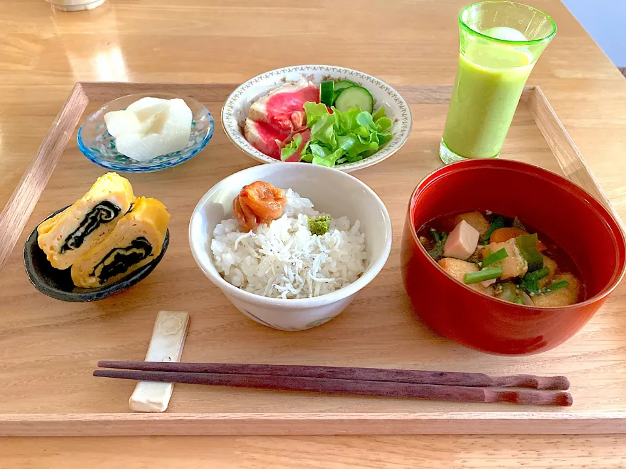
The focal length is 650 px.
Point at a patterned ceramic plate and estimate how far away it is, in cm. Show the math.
Position in the image: (315, 75)
Edge pixels: (224, 103), (409, 112)
Apparent span = √((409 − 224)² + (112 − 103)²) = 185 px
Physical span ≈ 13.6 cm
Depth = focal length × physical span / apparent span = 650 × 13.6 / 185 = 47.8 cm
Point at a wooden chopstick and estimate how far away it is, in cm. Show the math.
Position in the image: (347, 386)
Edge pixels: (93, 373), (569, 399)
Apparent span = √((569 − 93)² + (399 − 373)²) = 477 px
Physical span ≈ 23.3 cm
Depth = focal length × physical span / apparent span = 650 × 23.3 / 477 = 31.8 cm
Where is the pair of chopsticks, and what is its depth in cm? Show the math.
Position in the image: (351, 380)
Edge pixels: (96, 370), (569, 396)
Apparent span = √((569 − 96)² + (396 − 370)²) = 474 px
Physical span ≈ 23.3 cm
Depth = focal length × physical span / apparent span = 650 × 23.3 / 474 = 32.0 cm
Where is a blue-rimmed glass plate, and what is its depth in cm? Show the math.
Position in the image: (122, 163)
Edge pixels: (79, 143), (214, 127)
Apparent span = √((214 − 79)² + (143 − 127)²) = 136 px
Physical span ≈ 9.4 cm
Depth = focal length × physical span / apparent span = 650 × 9.4 / 136 = 44.9 cm
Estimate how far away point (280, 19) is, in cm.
64.1
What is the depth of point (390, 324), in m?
0.354
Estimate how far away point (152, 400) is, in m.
0.313
